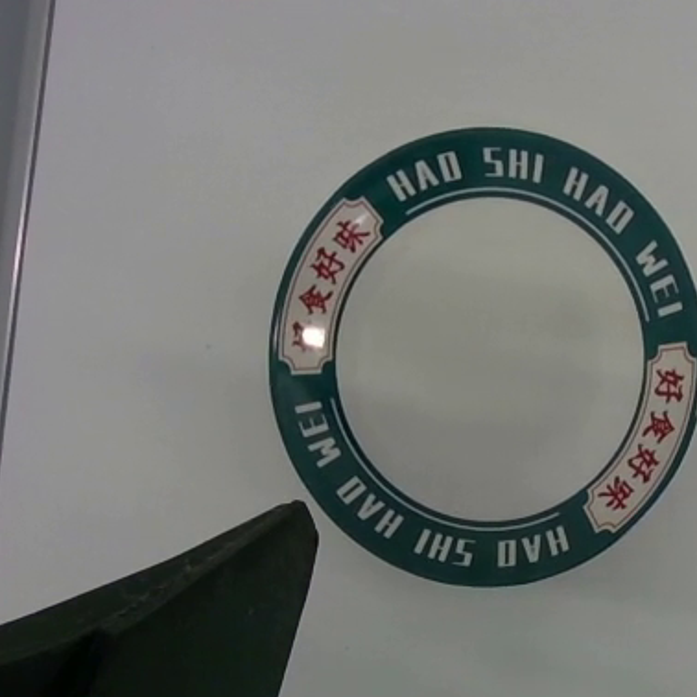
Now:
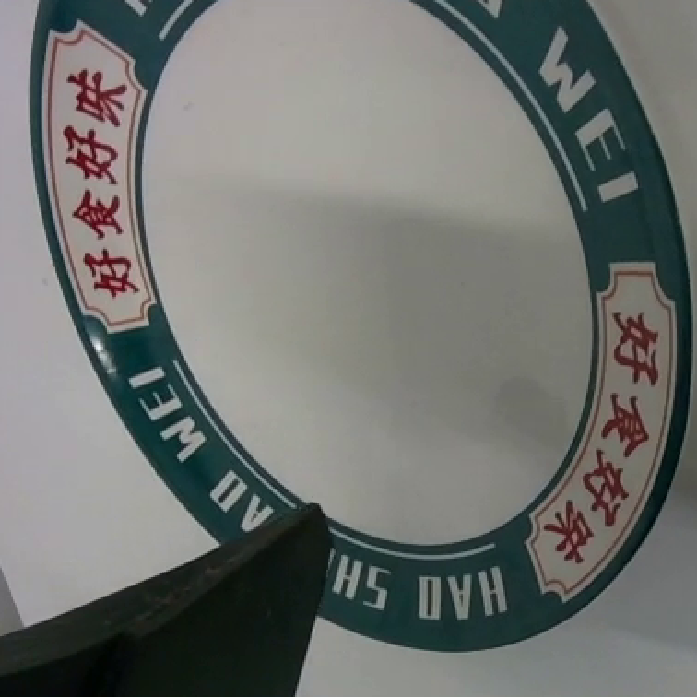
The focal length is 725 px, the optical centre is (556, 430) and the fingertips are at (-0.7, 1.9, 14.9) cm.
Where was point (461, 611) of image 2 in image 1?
[532, 557]
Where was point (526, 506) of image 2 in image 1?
[585, 485]
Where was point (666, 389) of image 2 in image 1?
[687, 403]
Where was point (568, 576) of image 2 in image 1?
[615, 518]
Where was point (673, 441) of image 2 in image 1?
[689, 428]
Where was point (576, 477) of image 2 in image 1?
[622, 462]
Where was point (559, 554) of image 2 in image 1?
[608, 507]
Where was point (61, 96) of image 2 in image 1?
[328, 231]
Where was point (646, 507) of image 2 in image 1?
[670, 466]
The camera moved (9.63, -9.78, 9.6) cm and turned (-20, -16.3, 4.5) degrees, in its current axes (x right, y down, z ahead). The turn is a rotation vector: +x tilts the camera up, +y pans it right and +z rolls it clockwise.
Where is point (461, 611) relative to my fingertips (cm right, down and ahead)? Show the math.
In image 1: (532, 557)
Lens distortion: small
Without the rotation = (532, 557) rotated by (20, 16.3, -4.5) degrees = (744, 293)
Parallax in y = 293 − 611 = -318 px
Pixels from centre = 293 − 430 = -137 px
Depth = (focal length × move down − pixels from centre × move ahead) ÷ parallax = (725 × (-9.78) − (-137) × 9.6) ÷ (-318) = (-7090.5 − (-1315.2)) ÷ (-318) = -5775.3 ÷ (-318) = 18.2 cm
Right of the camera = (x − centre x) × depth ÷ focal length = (461 − 556) × 18.2 ÷ 725 = -2.4 cm
Down from the camera = (y − centre y) × depth ÷ focal length = (611 − 430) × 18.2 ÷ 725 = 4.5 cm
From the fingertips = (right, down, depth) − fingertips = (-2.4, 4.5, 18.2) − (-0.7, 1.9, 14.9) = (-1.7, 2.6, 3.3) cm
Between the fingers? no
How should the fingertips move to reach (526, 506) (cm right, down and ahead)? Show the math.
In image 1: (585, 485)
Lens distortion: small
Without the rotation = (585, 485) rotated by (20, 16.3, -4.5) degrees = (801, 209)
Parallax in y = 209 − 506 = -297 px
Pixels from centre = 209 − 430 = -221 px
Depth = (focal length × move down − pixels from centre × move ahead) ÷ parallax = (725 × (-9.78) − (-221) × 9.6) ÷ (-297) = (-7090.5 − (-2121.6)) ÷ (-297) = -4968.9 ÷ (-297) = 16.7 cm
Right of the camera = (x − centre x) × depth ÷ focal length = (526 − 556) × 16.7 ÷ 725 = -0.7 cm
Down from the camera = (y − centre y) × depth ÷ focal length = (506 − 430) × 16.7 ÷ 725 = 1.8 cm
From the fingertips = (right, down, depth) − fingertips = (-0.7, 1.8, 16.7) − (-0.7, 1.9, 14.9) = (0.0, -0.1, 1.8) cm
Between the fingers? maybe
